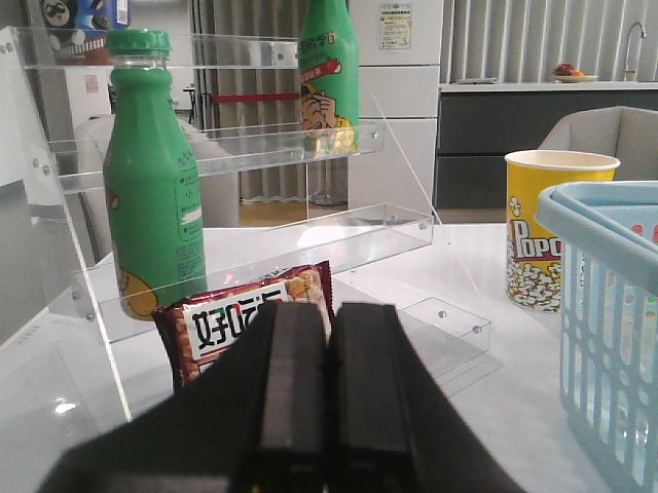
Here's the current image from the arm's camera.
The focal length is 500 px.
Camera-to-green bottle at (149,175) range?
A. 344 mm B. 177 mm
A. 344 mm
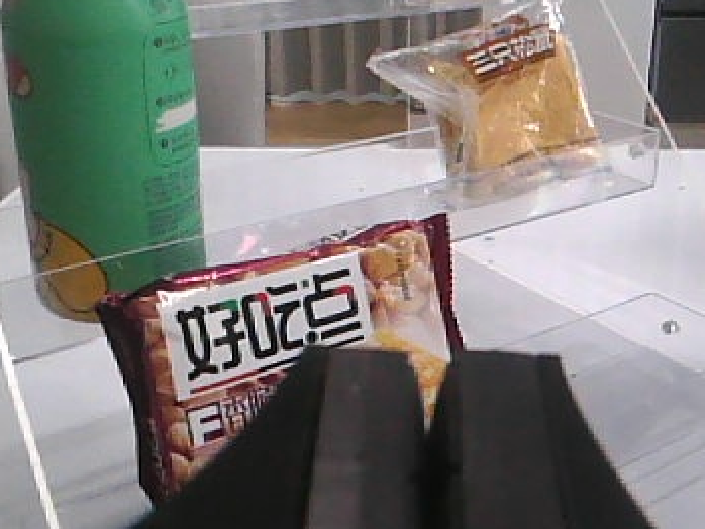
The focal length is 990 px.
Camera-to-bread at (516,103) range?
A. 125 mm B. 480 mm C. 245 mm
B. 480 mm
